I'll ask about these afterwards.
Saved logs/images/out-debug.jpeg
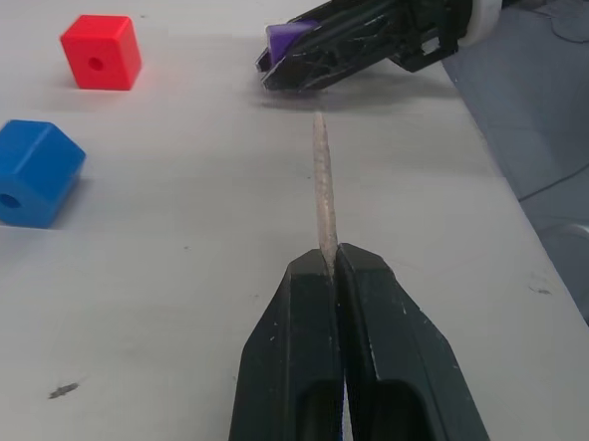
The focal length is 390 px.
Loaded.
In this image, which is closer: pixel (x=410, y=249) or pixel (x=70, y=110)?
Pixel (x=410, y=249).
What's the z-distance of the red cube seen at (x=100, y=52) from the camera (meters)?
Approximately 0.198 metres.
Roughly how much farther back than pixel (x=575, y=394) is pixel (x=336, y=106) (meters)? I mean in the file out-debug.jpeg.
Approximately 0.098 metres.
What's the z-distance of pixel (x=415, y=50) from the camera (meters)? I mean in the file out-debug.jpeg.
Approximately 0.195 metres.
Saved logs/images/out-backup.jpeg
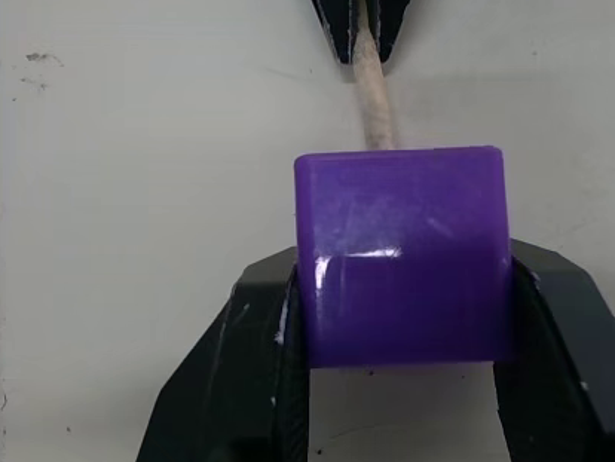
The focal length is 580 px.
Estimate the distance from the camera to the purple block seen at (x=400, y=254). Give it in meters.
Approximately 0.078 metres.
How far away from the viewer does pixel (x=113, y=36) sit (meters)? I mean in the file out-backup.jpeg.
Approximately 0.119 metres.
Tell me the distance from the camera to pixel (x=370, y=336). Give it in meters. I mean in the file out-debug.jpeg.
Approximately 0.065 metres.
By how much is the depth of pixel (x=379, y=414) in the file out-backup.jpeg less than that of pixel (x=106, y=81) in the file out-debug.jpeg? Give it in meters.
0.124 metres.
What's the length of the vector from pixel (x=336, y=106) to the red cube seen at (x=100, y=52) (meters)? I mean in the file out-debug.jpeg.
Approximately 0.124 metres.
